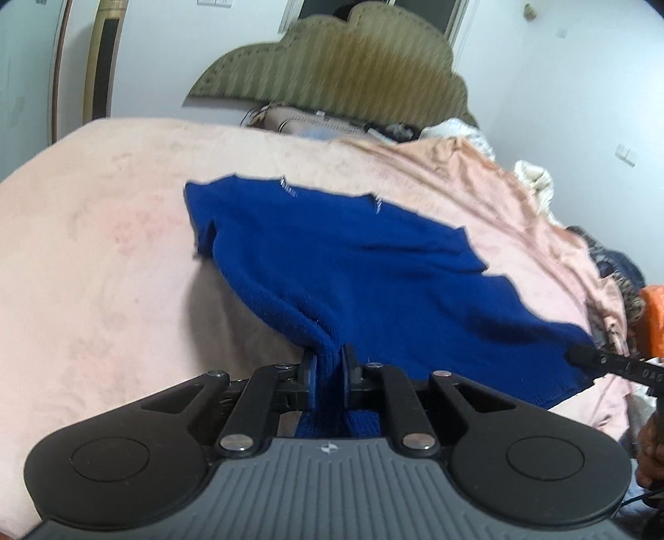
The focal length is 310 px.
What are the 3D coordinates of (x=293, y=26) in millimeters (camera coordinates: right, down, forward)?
(-173, -1258, 1182)

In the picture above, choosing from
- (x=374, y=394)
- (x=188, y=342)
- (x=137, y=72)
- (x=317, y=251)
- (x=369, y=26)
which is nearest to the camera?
(x=374, y=394)

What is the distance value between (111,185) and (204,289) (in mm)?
272

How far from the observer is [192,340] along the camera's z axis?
0.232 meters

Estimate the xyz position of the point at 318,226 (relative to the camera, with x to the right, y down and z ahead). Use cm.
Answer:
(-1.3, -7.0, 42.6)

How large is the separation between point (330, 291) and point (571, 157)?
2.226 meters

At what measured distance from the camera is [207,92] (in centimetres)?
123.9

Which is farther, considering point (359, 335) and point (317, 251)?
point (317, 251)

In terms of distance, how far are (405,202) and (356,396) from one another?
580 mm

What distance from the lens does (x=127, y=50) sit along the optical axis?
92.5 centimetres

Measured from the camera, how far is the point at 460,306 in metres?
0.346

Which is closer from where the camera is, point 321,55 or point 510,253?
point 510,253

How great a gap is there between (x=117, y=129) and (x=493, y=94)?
2531 millimetres

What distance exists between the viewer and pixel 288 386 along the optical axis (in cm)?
9.7

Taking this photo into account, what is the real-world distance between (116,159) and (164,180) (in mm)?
148

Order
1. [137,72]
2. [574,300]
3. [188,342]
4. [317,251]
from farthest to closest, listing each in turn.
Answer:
[137,72], [574,300], [317,251], [188,342]

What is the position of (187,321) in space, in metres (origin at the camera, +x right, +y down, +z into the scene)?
(-0.120, 0.038, 0.245)

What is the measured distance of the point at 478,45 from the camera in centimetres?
159.2

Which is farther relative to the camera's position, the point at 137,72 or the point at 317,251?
the point at 137,72

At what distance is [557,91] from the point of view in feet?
4.957

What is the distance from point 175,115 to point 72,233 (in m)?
1.328

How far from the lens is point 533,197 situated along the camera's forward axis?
84.0 cm

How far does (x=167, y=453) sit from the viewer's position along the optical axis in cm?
5.1
